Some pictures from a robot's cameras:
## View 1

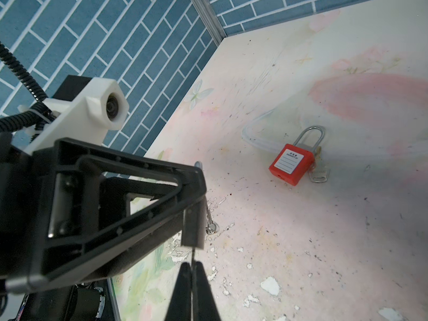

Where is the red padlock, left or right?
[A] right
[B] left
A
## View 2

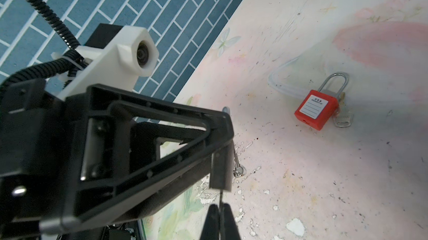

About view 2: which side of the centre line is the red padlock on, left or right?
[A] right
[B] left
A
